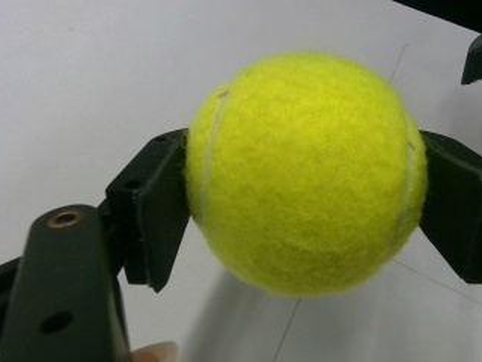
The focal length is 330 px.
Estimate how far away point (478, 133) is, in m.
0.23
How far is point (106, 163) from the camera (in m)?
0.17
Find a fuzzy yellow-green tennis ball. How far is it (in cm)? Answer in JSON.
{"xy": [306, 177], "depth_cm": 5.8}
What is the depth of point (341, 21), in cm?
28.0
